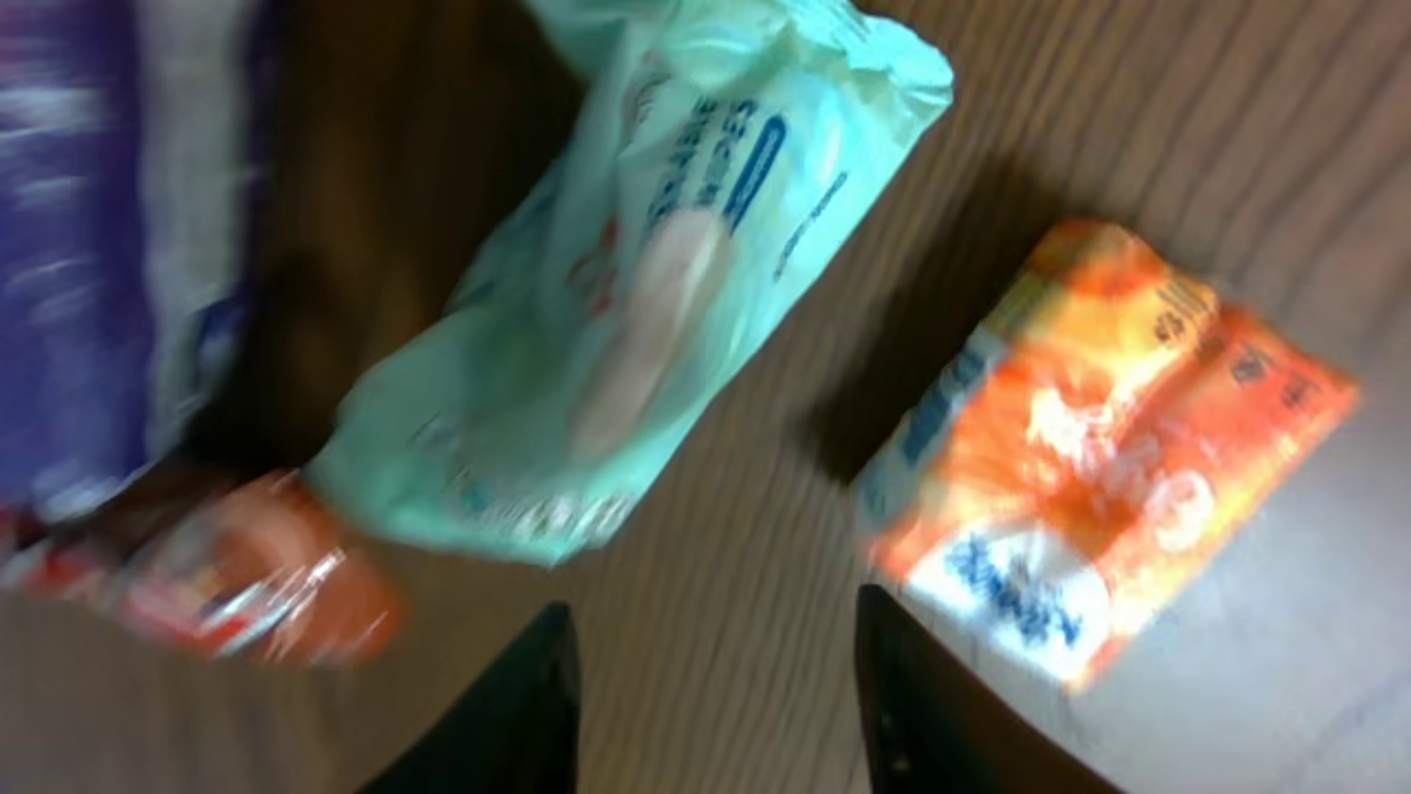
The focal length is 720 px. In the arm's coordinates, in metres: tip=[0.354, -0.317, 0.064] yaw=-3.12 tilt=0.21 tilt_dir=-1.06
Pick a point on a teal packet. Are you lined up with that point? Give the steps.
Teal packet: at (766, 100)
Spot straight below the gripper: (731, 470)
Gap right in the image ≈ 0.008 m
Gap up in the image ≈ 0.072 m
Image right, in the arm's axes = (cos(yaw), sin(yaw)) = (cos(-3.12), sin(-3.12)) = (-1.000, -0.022)
Image up, in the arm's axes = (-sin(yaw), cos(yaw)) = (0.022, -1.000)
Move = gap right × image right + gap up × image up = 0.008 × (-1.000, -0.022) + 0.072 × (0.022, -1.000) = (-0.006, -0.072) m
Goal = tip + move = (0.354, -0.317) + (-0.006, -0.072) = (0.348, -0.389) m
Distance to move = √((-0.006)² + (-0.072)²) = 0.072 m
Lined up (within 0.02 m)? 0.072 ≥ 0.02, so no
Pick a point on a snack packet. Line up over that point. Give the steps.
Snack packet: at (1125, 411)
Spot straight below the gripper: (731, 470)
Gap right in the image ≈ 0.072 m
Gap up in the image ≈ 0.023 m
Image right, in the arm's axes = (cos(yaw), sin(yaw)) = (cos(-3.12), sin(-3.12)) = (-1.000, -0.022)
Image up, in the arm's axes = (-sin(yaw), cos(yaw)) = (0.022, -1.000)
Move = gap right × image right + gap up × image up = 0.072 × (-1.000, -0.022) + 0.023 × (0.022, -1.000) = (-0.071, -0.025) m
Goal = tip + move = (0.354, -0.317) + (-0.071, -0.025) = (0.283, -0.342) m
Distance to move = √((-0.071)² + (-0.025)²) = 0.075 m
Lined up before the move (within 0.02 m)? 0.075 ≥ 0.02, so no
